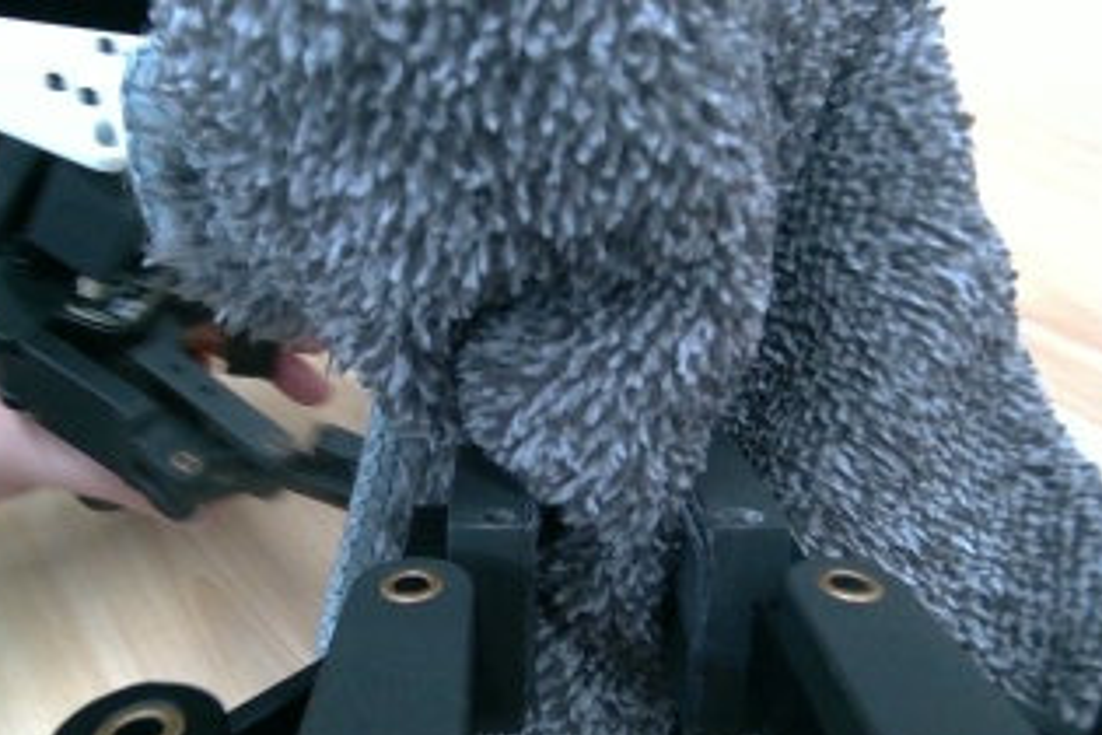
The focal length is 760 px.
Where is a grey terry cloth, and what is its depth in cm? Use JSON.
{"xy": [603, 211], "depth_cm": 7.1}
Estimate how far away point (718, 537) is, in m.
0.076
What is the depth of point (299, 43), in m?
0.067
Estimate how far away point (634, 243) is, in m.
0.074
